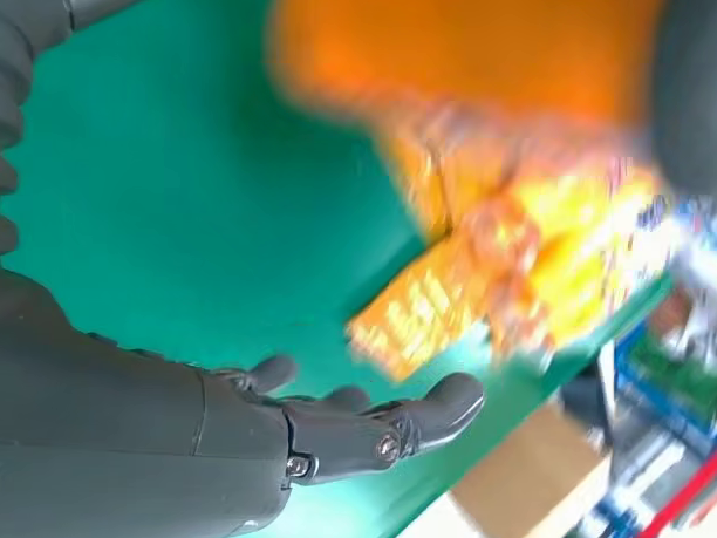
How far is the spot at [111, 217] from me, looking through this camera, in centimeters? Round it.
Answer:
27
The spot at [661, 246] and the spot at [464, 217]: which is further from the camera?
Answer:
spot at [661, 246]
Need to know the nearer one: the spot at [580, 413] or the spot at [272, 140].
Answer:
spot at [272, 140]
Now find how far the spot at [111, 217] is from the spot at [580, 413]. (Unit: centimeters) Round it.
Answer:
73
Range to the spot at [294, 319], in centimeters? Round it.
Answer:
38
